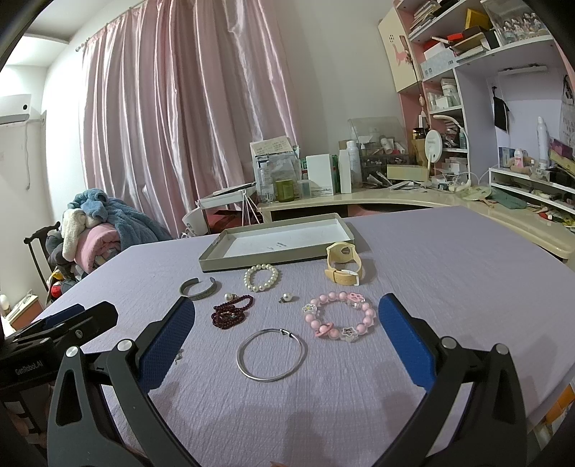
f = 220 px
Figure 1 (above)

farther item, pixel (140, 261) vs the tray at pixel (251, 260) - Pixel (140, 261).
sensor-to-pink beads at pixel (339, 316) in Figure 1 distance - 24 cm.
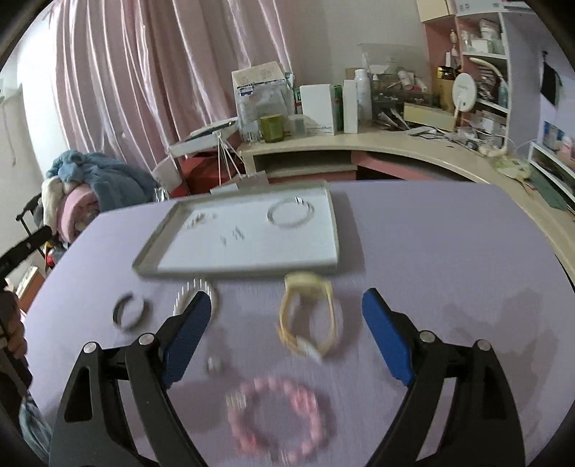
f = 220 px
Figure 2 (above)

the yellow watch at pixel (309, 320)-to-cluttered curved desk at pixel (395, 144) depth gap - 39 cm.
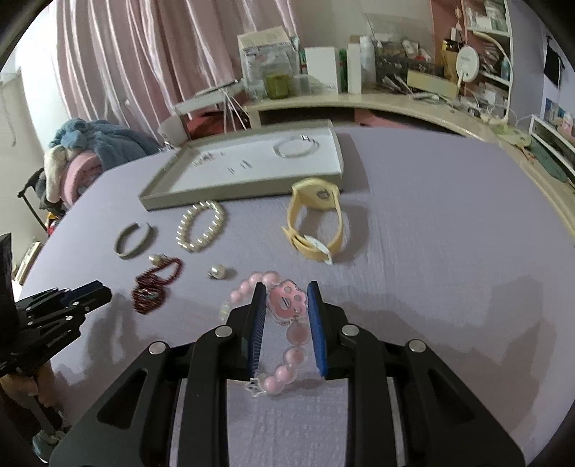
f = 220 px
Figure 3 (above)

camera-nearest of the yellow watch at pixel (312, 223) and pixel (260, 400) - Pixel (260, 400).
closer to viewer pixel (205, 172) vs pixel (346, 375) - Pixel (346, 375).
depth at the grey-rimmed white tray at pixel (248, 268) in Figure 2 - 24 cm.
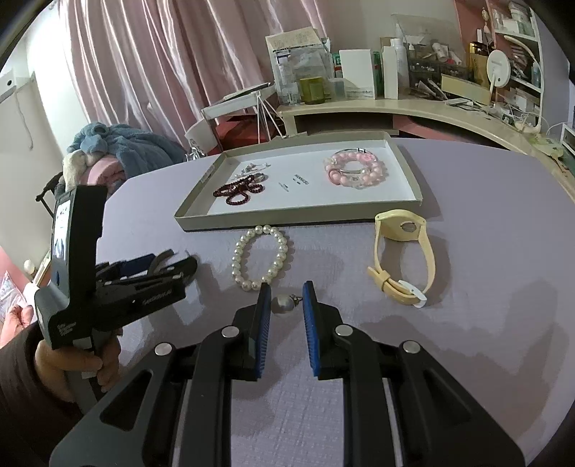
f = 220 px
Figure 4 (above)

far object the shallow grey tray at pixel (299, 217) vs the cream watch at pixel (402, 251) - The shallow grey tray.
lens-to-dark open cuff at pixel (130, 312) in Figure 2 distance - 24 cm.
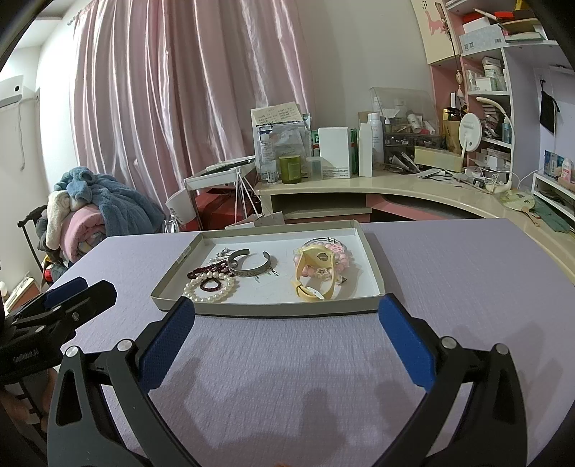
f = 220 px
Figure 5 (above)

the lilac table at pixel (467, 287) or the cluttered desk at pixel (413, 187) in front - The lilac table.
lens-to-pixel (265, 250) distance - 37 cm.
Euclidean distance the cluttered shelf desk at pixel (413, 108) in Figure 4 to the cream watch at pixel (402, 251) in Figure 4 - 60 cm.
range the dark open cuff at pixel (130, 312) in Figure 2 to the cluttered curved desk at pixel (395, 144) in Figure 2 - 77 cm.
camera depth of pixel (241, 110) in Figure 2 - 66 cm.
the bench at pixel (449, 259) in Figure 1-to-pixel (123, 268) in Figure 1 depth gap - 20 cm.
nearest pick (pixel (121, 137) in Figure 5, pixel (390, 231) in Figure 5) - Pixel (390, 231) in Figure 5.
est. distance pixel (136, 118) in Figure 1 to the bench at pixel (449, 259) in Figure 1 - 175 cm.
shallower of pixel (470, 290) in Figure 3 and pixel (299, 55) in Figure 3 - Pixel (470, 290) in Figure 3.
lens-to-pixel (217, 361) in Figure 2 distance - 18 cm.
